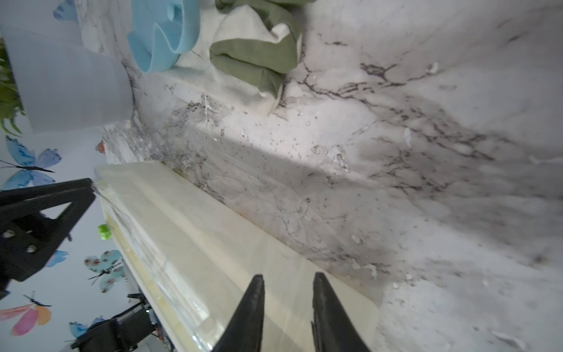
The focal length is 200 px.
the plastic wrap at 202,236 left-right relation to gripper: left
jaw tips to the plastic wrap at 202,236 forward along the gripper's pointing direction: 58 mm
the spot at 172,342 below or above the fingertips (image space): below
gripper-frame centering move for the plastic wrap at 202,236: 65 mm left, 24 mm down
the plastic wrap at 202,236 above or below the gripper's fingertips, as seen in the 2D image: above
